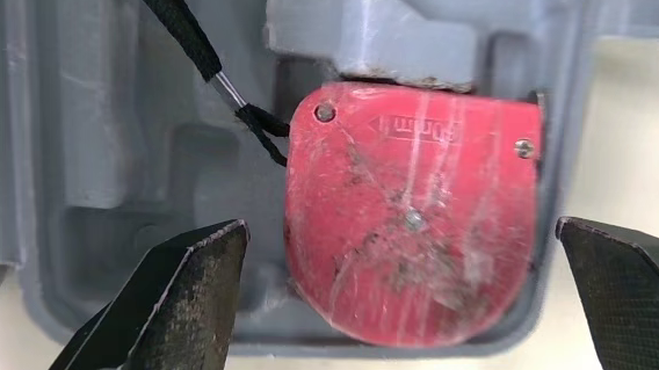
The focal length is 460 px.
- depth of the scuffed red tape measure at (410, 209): 9.3 centimetres
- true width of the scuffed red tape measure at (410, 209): 5.2 centimetres
